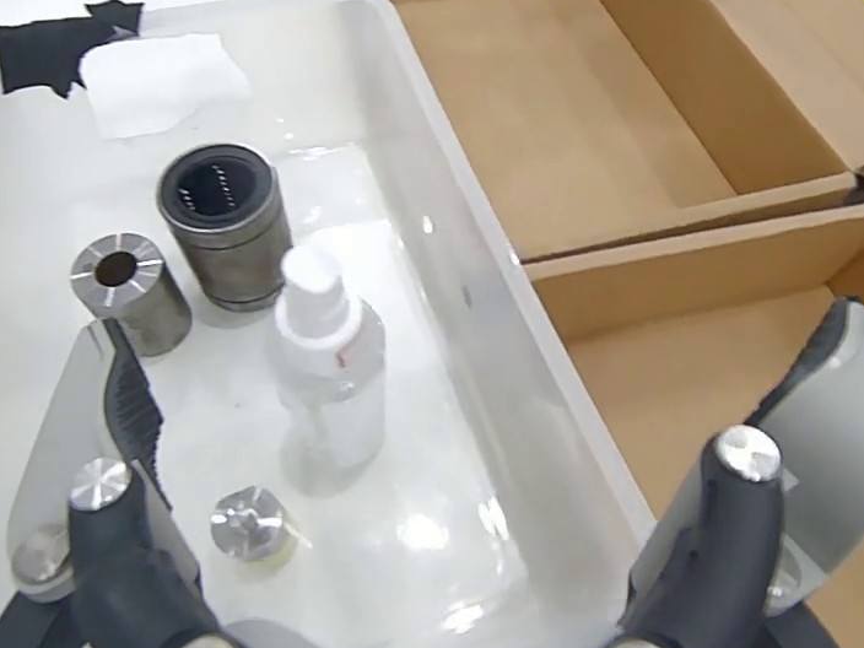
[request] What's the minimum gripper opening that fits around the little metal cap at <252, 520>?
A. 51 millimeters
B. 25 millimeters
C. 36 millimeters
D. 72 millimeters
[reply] B
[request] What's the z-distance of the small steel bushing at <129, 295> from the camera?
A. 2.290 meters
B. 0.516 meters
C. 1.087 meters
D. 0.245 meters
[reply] D
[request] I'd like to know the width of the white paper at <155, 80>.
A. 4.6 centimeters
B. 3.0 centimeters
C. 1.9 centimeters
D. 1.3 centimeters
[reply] A
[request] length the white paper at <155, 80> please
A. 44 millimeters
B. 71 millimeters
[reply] B
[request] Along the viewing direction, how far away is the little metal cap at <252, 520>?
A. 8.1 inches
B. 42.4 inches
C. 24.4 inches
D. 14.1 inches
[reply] A
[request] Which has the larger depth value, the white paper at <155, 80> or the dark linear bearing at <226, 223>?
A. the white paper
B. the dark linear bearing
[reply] A
